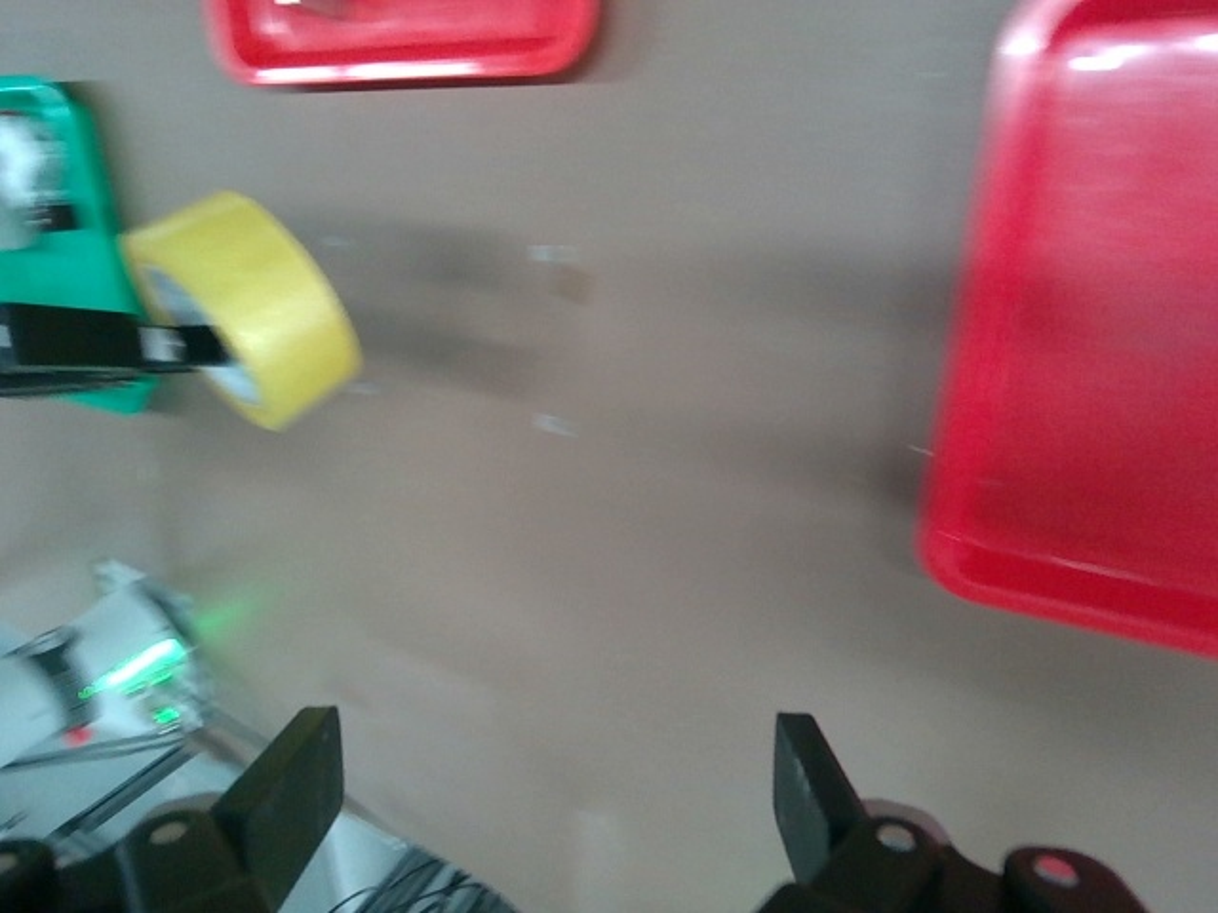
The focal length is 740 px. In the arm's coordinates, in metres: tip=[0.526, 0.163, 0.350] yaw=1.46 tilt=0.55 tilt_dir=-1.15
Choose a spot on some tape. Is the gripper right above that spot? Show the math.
Tape: at (217, 265)
Going straight down, the gripper lands at: (858, 363)
Offset right in the image ≈ -0.246 m
Offset up in the image ≈ 0.075 m
Image right, in the arm's axes = (cos(yaw), sin(yaw)) = (cos(1.46), sin(1.46)) = (0.111, 0.994)
Image up, in the arm's axes = (-sin(yaw), cos(yaw)) = (-0.994, 0.111)
Move = offset right × image right + offset up × image up = -0.246 × (0.111, 0.994) + 0.075 × (-0.994, 0.111) = (-0.102, -0.236) m
Goal = tip + move = (0.526, 0.163) + (-0.102, -0.236) = (0.424, -0.073) m
Length of the move = √((-0.102)² + (-0.236)²) = 0.257 m
Lined up (within 0.02 m)? 0.257 ≥ 0.02, so no
